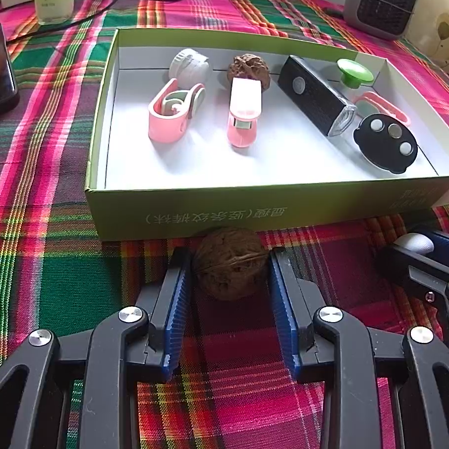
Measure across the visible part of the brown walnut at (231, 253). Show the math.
Physical size ≈ 2.9 cm
Edges: (224, 300), (235, 227)
Size in the image = √((235 − 224)² + (300 − 227)²) = 74 px
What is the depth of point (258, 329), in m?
0.115
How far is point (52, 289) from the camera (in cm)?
10.8
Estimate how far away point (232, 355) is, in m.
0.106
